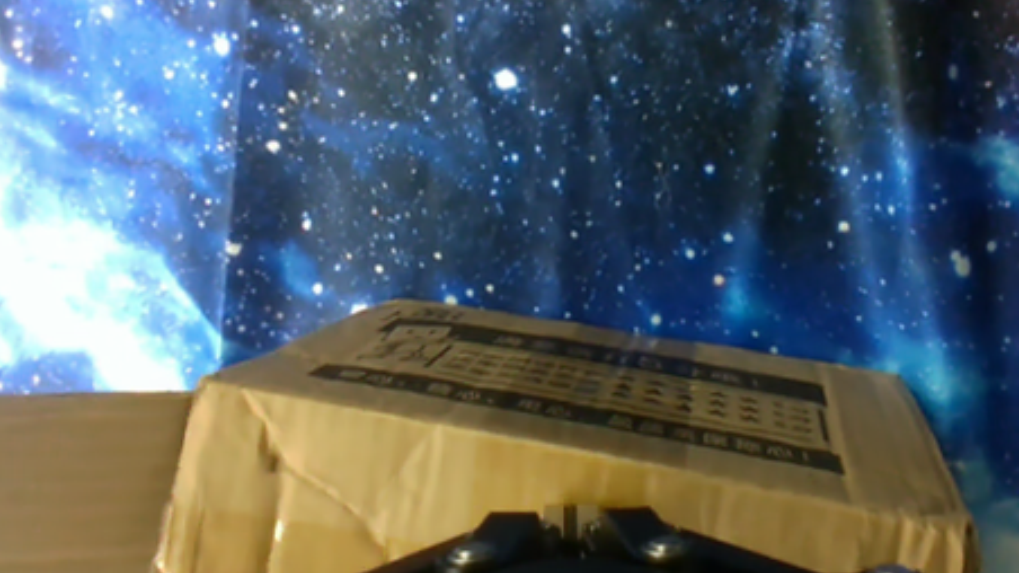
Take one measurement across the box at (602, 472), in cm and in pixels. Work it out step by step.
Actual size ≈ 19.5 cm
Edges: (186, 438), (961, 502)
Size in pixels = √((961 − 186)² + (502 − 438)²) = 778 px
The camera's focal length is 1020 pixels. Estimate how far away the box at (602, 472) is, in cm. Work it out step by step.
Depth = focal length × actual size / size in pixels = 1020 × 19.5 / 778 = 25.6 cm
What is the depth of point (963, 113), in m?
0.365
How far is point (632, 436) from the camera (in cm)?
27.4
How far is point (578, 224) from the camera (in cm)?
39.5
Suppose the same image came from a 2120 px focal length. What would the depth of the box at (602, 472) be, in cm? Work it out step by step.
Depth = focal length × actual size / size in pixels = 2120 × 19.5 / 778 = 53.1 cm
